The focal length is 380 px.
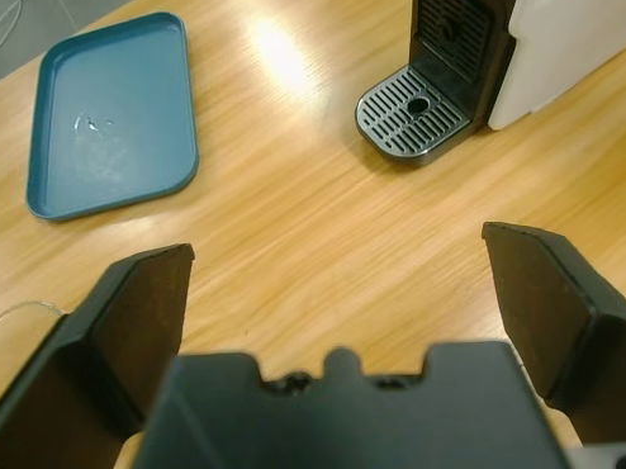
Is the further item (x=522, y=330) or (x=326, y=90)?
(x=326, y=90)

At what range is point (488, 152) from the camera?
1.081ft

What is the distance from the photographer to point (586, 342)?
7.0 centimetres

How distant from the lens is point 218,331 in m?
0.304

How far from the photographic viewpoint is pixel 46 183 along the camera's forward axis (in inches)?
15.66

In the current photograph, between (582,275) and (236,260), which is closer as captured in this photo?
(582,275)

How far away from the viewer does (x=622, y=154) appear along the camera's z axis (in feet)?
1.007

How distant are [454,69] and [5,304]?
0.434m

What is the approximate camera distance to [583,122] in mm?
326

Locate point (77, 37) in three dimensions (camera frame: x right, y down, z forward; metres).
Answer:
(-0.268, -0.224, 0.469)

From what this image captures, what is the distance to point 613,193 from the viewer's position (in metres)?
0.294

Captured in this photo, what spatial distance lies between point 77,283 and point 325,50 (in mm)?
330

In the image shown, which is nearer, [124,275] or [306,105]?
[124,275]

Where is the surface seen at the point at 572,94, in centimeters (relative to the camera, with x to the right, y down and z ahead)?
(23.7, -12.8, 34.0)

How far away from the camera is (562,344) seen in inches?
2.99

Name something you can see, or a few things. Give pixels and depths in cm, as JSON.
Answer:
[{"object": "coffee machine", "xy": [521, 32], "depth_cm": 23.9}]

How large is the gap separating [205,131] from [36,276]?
0.675ft

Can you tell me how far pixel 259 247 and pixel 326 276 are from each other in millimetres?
66
